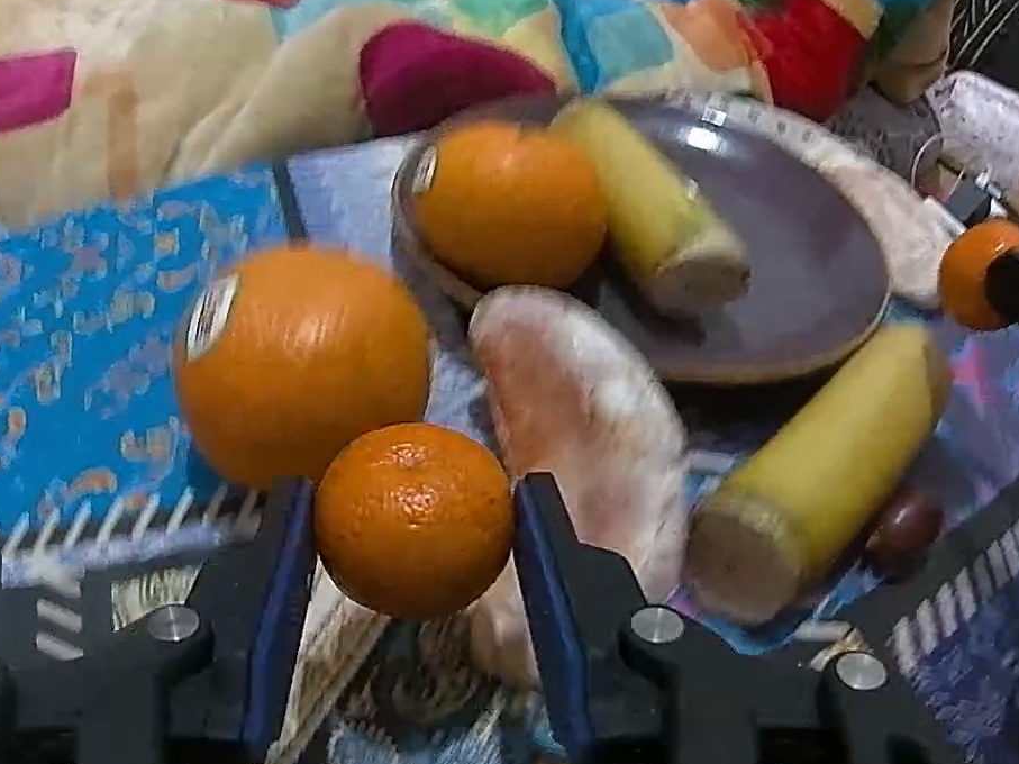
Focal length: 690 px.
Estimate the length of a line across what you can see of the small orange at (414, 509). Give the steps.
True size ≈ 3.4 cm
Edge pixels: (404, 619), (423, 422)
Size in pixels = sqrt((423 - 404)^2 + (619 - 422)^2) = 198 px
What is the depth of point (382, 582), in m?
0.105
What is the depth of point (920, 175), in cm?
65.8
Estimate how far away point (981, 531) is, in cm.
15.3
